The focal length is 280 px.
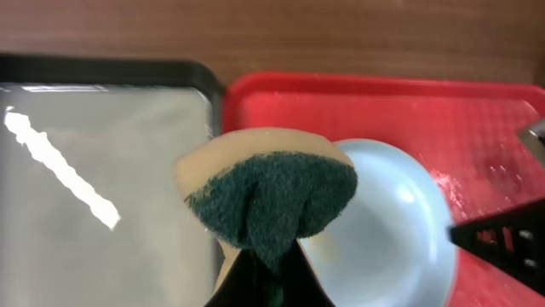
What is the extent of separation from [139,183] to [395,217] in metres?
0.24

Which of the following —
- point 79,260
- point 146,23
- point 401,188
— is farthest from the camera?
point 401,188

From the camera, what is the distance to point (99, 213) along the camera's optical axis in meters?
0.22

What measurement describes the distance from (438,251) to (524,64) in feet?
0.88

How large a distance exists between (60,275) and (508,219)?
1.121 ft

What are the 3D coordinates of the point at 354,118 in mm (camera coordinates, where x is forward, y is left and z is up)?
(277, -82, 36)

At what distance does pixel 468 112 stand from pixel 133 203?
35.7cm

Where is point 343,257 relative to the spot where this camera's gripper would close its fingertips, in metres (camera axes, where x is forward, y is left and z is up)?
(0.159, -0.066, -0.062)

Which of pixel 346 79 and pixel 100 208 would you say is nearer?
pixel 100 208

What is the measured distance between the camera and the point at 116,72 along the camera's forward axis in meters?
0.21

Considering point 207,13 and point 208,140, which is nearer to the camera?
point 208,140

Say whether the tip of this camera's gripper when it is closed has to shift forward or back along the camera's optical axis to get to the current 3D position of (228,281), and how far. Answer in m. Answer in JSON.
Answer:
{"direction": "back", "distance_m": 0.031}

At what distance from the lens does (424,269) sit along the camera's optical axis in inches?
10.58

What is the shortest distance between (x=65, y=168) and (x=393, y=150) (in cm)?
29.1

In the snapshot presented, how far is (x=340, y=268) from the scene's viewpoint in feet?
0.83

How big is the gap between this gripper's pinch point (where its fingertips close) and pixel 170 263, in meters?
0.16

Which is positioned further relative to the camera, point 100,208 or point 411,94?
point 411,94

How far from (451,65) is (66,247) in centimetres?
41.8

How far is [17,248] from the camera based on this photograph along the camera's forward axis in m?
0.20

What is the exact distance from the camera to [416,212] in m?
0.28

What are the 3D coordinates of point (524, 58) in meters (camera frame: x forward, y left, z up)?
(0.344, -0.315, 0.120)

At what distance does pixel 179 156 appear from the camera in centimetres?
23.6

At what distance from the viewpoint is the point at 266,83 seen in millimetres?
253

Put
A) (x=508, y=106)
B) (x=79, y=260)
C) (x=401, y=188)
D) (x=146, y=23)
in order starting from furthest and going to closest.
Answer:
(x=508, y=106) > (x=401, y=188) > (x=146, y=23) > (x=79, y=260)

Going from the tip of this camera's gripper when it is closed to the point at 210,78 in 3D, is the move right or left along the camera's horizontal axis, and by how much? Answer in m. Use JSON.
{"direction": "left", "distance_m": 0.048}

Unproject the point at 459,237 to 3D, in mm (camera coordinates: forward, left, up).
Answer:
(248, -169, -75)

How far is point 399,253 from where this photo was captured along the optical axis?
266 millimetres
